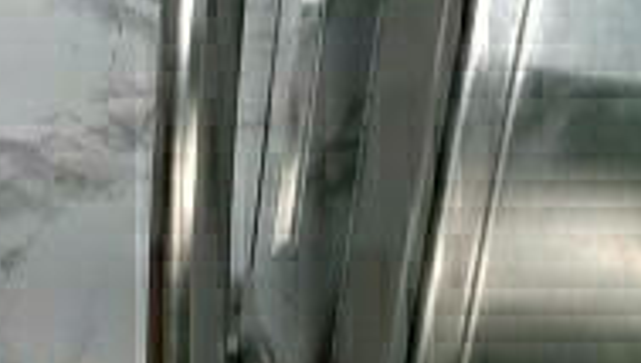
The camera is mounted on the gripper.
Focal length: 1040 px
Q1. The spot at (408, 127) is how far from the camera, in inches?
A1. Somewhere near 9.8 in.

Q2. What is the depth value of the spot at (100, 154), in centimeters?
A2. Approximately 44.9 cm.

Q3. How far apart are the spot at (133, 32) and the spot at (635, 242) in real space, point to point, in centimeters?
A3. About 24.9 cm, straight-line.

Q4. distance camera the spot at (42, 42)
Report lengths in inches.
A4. That's 17.0 in.

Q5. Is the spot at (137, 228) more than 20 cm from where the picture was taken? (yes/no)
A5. Yes

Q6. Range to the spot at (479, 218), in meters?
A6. Depth: 0.243 m.

